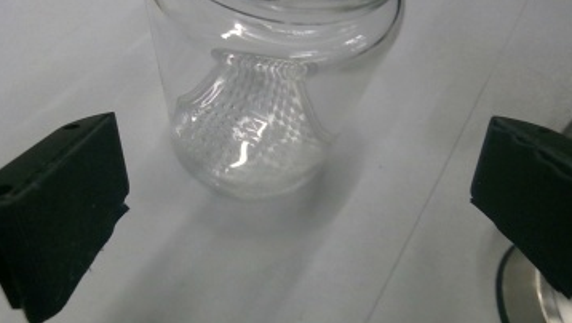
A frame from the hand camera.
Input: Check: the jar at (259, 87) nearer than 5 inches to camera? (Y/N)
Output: N
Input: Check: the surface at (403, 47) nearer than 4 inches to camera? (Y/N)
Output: N
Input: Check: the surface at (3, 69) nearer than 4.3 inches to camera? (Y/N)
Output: N
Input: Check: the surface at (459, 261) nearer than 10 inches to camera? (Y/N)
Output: Y
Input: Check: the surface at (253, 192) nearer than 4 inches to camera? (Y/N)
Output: N
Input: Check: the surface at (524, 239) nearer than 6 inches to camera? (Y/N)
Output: Y
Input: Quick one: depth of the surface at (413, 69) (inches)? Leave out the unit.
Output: 8.1
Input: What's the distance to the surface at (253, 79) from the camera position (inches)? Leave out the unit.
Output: 7.1
